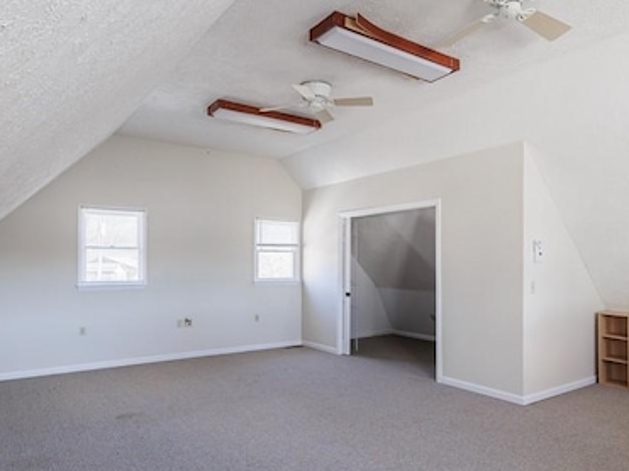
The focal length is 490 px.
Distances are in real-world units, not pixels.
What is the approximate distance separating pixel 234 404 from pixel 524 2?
381 centimetres

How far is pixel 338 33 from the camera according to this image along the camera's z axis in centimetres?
302

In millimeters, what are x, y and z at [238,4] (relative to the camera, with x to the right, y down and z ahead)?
(-457, -1383, 3027)

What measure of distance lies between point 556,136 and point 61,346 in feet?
18.6

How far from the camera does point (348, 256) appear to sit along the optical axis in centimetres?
680

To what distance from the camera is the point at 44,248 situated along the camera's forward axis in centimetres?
566

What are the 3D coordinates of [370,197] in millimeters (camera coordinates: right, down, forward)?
(710, -470, 6195)

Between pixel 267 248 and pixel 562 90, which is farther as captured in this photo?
pixel 267 248

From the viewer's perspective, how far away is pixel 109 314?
598 centimetres

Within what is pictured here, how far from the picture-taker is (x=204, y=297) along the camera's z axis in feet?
21.9

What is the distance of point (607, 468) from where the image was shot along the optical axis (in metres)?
3.00

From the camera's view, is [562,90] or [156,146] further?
[156,146]

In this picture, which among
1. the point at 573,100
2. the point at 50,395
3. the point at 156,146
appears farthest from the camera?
the point at 156,146

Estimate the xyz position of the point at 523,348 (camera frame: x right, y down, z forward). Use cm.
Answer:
(191, 104, 438)

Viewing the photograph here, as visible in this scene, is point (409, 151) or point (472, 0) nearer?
point (472, 0)

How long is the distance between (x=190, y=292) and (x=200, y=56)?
142 inches

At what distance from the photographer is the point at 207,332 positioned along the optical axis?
666 centimetres

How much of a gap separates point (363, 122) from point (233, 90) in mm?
1604

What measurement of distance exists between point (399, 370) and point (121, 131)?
439cm

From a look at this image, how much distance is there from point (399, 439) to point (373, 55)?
2.73 metres

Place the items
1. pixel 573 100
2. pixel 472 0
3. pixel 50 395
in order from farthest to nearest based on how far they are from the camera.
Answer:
pixel 50 395 > pixel 573 100 > pixel 472 0

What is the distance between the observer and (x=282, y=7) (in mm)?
3053

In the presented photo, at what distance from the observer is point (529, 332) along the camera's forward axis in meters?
4.43
